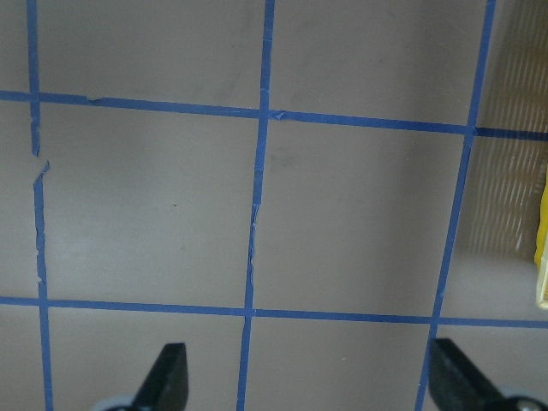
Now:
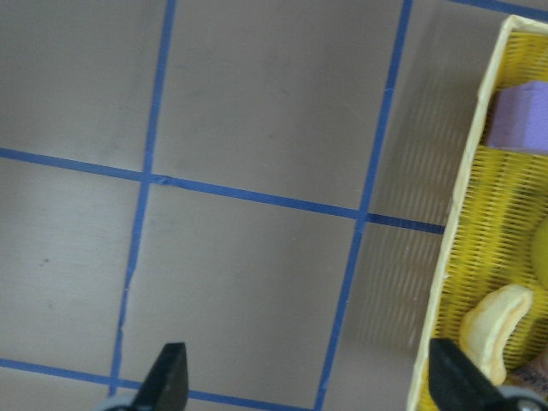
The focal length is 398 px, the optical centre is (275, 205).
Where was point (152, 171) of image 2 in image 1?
[269, 107]
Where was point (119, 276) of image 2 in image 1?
[245, 213]
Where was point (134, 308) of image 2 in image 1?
[261, 241]
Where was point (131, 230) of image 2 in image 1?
[253, 167]
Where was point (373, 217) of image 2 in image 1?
[481, 130]
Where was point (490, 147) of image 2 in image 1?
out of view
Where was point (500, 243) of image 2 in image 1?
out of view
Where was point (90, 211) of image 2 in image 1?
[213, 152]
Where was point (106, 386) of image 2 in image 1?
[240, 317]
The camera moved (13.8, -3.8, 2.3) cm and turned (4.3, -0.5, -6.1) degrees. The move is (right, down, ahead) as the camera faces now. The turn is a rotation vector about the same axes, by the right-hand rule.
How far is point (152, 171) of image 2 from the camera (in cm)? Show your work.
In image 1: (269, 107)
Lens distortion: small
With the camera's turn undone = (269, 107) rotated by (-4.3, 0.5, 6.1) degrees = (281, 138)
Parallax in x = 281 - 152 = 129 px
Pixels from centre = 281 - 275 = 6 px
Depth = (focal length · move right - pixels from centre · move ahead) / parallax = (398 · 13.8 - 6 · 2.3) / 129 = (5492.4 - 13.8) / 129 = 5478.6 / 129 = 42.5 cm
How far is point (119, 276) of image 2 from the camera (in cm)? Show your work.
In image 1: (245, 213)
Lens distortion: small
With the camera's turn undone = (245, 213) rotated by (-4.3, 0.5, 6.1) degrees = (246, 240)
Parallax in x = 246 - 119 = 127 px
Pixels from centre = 246 - 275 = -29 px
Depth = (focal length · move right - pixels from centre · move ahead) / parallax = (398 · 13.8 - (-29) · 2.3) / 127 = (5492.4 - (-66.7)) / 127 = 5559.1 / 127 = 43.8 cm
